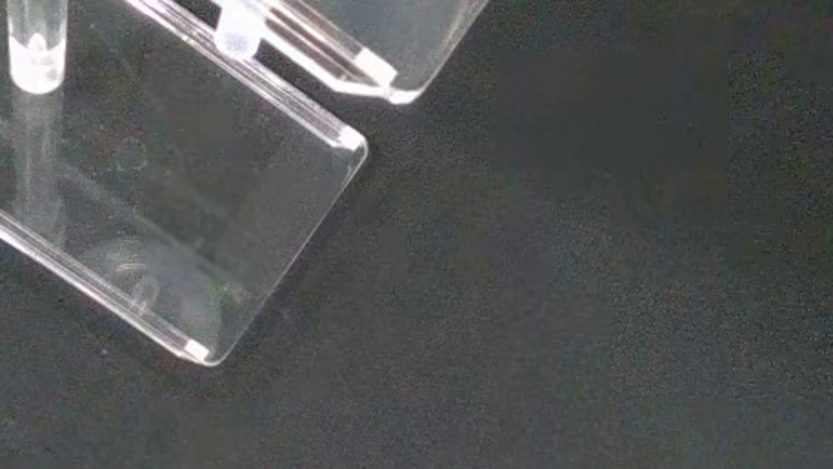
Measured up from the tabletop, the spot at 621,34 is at 0cm.
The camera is 34cm above the tabletop.
